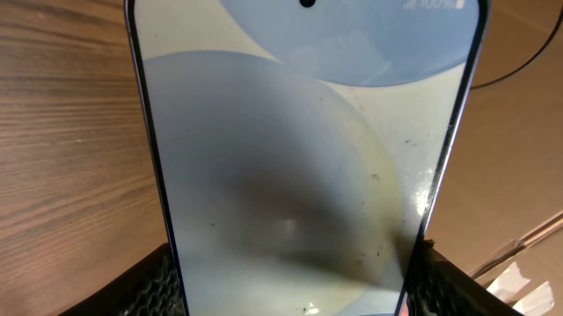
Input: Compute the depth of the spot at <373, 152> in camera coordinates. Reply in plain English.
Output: 7.3 cm or so.
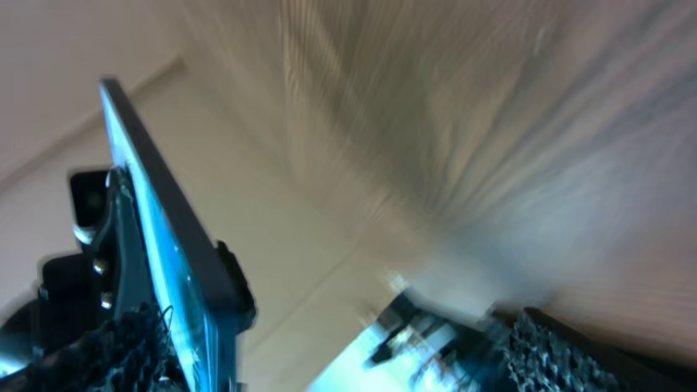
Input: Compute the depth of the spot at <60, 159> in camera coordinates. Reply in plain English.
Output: 75.8 cm or so.
